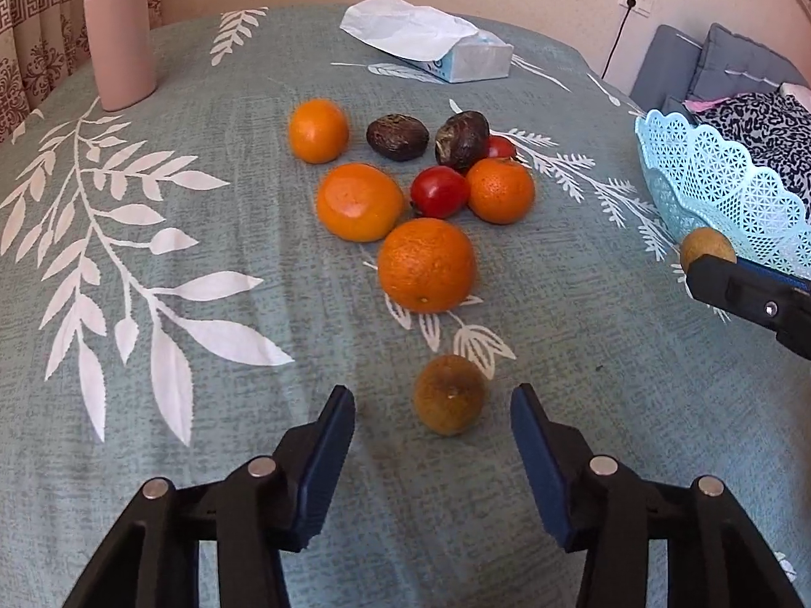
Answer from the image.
A string stretched from the light blue lattice basket located at [701, 177] to the dull orange fruit located at [428, 265] would measure 12.4 inches.
The camera sees the light blue lattice basket at a depth of 11.2 inches.
In the depth comparison of the dull orange fruit located at [428, 265] and the tissue box, the closer one is the dull orange fruit.
The dull orange fruit located at [428, 265] measures 1.5 inches across.
